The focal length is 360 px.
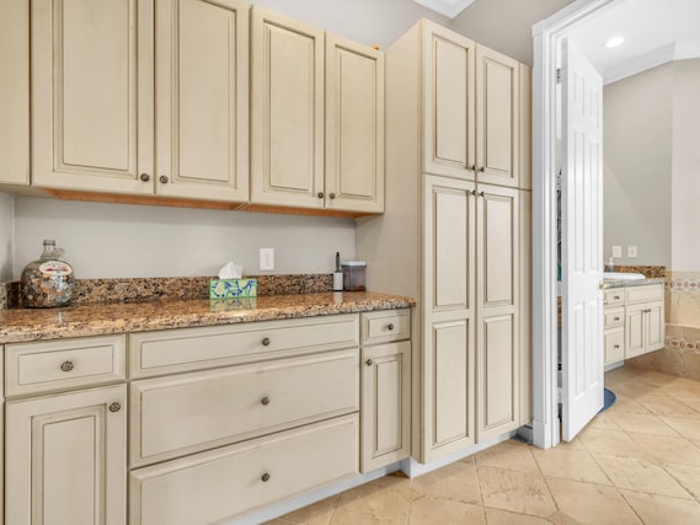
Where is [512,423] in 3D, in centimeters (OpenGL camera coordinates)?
(94, -93, -207)

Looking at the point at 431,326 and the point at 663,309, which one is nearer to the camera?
the point at 431,326

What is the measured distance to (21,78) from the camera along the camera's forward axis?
126 centimetres

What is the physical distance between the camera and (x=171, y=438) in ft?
4.10

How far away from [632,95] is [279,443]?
4.59m

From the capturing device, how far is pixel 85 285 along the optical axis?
1581 millimetres

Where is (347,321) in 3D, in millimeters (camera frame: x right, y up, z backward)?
(-11, -267, -1610)

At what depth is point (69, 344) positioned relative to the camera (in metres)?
1.10

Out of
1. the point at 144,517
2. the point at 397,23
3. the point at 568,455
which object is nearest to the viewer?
the point at 144,517

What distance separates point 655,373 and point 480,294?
290cm

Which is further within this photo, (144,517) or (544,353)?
(544,353)

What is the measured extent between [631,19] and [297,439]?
158 inches

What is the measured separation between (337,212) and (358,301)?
1.99 ft

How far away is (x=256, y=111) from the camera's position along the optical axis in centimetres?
165

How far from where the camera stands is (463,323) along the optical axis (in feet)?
6.13

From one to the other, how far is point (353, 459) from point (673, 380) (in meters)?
3.38

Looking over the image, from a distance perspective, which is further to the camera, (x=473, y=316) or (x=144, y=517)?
(x=473, y=316)

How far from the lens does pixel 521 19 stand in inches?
88.4

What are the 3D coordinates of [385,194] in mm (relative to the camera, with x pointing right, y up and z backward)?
(198, 376, -1979)

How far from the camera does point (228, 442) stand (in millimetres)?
1355

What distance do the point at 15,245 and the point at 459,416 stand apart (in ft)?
7.22

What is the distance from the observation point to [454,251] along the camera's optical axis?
1.83 m

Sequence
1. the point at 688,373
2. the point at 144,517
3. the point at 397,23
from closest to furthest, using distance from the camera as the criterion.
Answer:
the point at 144,517 < the point at 397,23 < the point at 688,373
